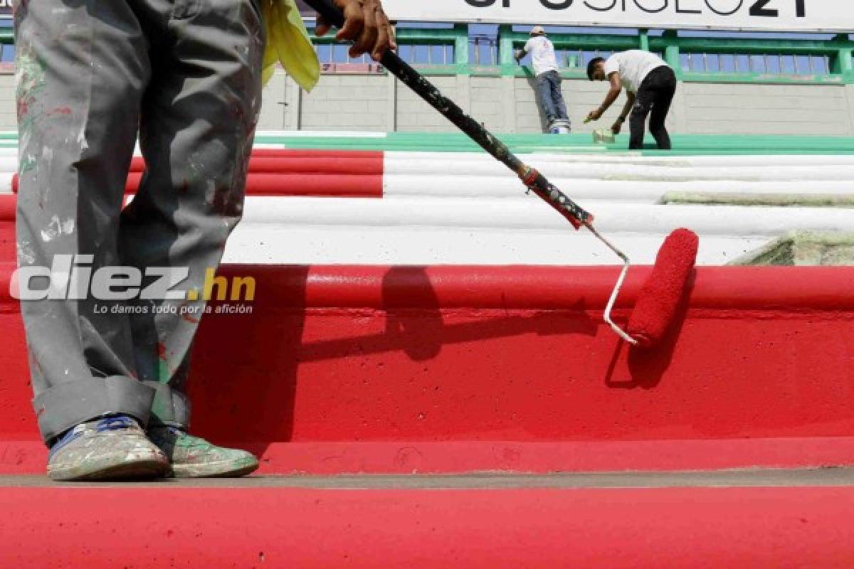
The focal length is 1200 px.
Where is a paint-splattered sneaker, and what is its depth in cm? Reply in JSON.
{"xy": [106, 452], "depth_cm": 185.4}
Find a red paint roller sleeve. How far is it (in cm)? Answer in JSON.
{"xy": [663, 288], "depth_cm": 232.6}
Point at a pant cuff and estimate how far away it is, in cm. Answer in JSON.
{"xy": [90, 402], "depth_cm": 192.6}
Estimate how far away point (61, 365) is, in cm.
194.9
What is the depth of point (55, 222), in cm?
200.0
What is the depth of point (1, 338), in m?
2.30
